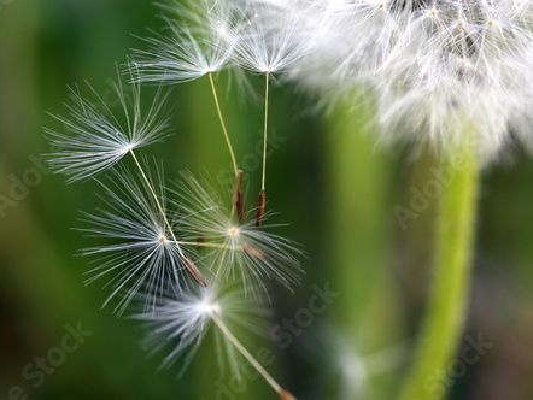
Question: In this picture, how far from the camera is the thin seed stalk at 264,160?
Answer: Looks like 86 mm.

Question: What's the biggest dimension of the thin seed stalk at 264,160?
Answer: I'd guess 11 mm.

